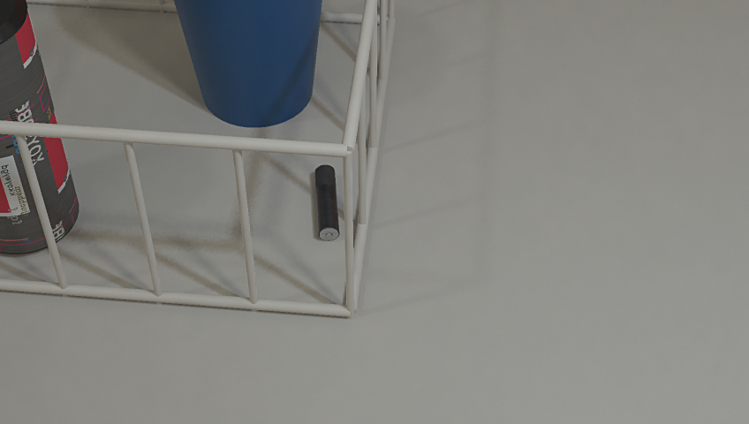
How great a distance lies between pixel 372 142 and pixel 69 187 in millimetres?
156

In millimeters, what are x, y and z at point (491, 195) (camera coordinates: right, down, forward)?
(60, -8, 628)

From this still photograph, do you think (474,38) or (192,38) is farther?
(474,38)

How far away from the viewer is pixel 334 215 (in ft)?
1.99

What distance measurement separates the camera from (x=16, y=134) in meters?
0.50

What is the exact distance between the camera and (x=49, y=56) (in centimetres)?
70.2

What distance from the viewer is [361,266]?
0.59m

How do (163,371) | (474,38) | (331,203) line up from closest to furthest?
(163,371)
(331,203)
(474,38)

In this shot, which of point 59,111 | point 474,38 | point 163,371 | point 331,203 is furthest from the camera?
point 474,38

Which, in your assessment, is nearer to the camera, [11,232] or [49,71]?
[11,232]

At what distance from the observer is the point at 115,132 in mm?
498

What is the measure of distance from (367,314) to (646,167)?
17.6cm

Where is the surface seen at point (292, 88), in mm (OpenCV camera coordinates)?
(-43, -66, 649)

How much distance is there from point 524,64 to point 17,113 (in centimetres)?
29.5

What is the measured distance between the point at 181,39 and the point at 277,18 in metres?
0.13

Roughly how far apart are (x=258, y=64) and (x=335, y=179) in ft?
0.23

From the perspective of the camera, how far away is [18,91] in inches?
20.87

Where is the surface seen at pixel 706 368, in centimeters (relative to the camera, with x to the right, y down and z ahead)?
(15.1, 7.1, 55.5)

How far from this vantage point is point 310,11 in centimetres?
61.6

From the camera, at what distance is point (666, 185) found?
2.077ft

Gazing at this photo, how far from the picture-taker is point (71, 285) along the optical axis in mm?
579

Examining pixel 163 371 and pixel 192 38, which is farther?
pixel 192 38

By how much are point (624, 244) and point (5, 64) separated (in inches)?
12.01
